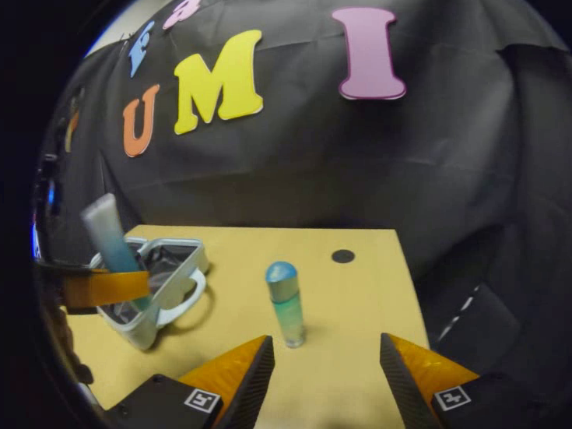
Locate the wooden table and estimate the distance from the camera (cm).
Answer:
(335,311), 40.9 cm

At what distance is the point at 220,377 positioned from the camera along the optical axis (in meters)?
0.087

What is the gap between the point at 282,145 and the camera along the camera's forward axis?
67.8 centimetres

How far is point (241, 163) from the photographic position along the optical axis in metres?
0.734

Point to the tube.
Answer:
(109, 237)

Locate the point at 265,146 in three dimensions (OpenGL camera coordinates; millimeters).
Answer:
(-60, 215, -693)

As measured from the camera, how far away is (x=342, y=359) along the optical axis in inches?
12.08

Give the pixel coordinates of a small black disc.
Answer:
(342, 256)

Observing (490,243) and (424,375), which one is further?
(490,243)

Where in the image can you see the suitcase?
(160, 287)

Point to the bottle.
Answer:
[286,312]

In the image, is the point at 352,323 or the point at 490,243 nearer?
the point at 352,323

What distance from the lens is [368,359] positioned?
296 millimetres

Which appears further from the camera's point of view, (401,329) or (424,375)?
(401,329)

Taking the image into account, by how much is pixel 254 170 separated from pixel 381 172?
35.2 centimetres

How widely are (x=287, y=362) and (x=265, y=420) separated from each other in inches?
4.42

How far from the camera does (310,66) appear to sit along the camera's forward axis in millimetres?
567

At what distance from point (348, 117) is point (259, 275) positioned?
0.483 meters

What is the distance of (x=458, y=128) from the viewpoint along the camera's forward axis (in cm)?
52.1

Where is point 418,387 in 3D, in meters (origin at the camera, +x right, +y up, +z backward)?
(0.049, -0.075, -0.067)

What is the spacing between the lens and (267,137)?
68.0cm

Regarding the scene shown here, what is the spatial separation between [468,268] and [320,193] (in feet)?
1.834
